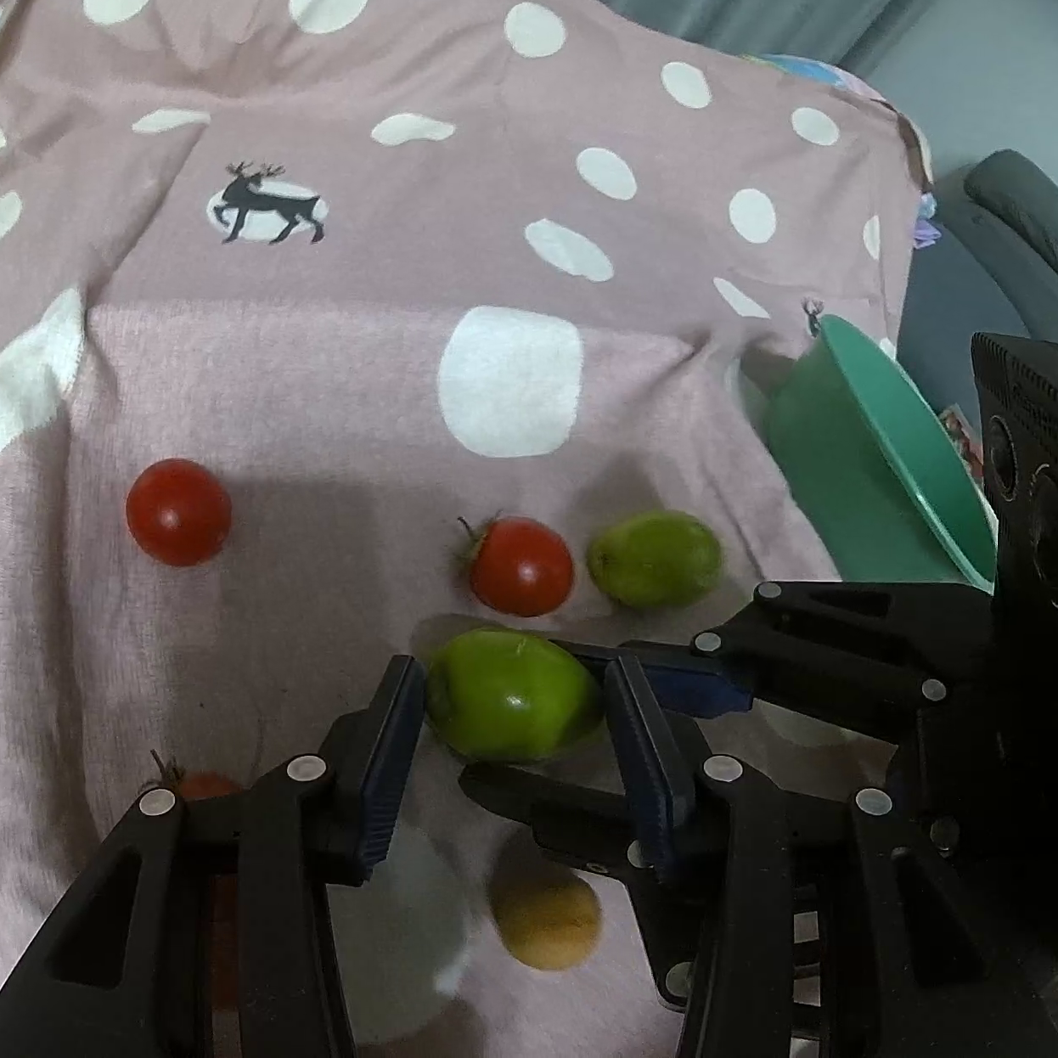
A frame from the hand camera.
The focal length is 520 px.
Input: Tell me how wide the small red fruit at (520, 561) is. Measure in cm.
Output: Roughly 3.0 cm
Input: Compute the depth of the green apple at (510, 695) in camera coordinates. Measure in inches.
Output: Roughly 4.2 in
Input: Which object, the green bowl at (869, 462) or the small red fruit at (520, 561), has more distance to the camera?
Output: The green bowl
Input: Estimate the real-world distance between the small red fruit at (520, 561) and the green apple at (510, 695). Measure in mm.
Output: Roughly 48 mm
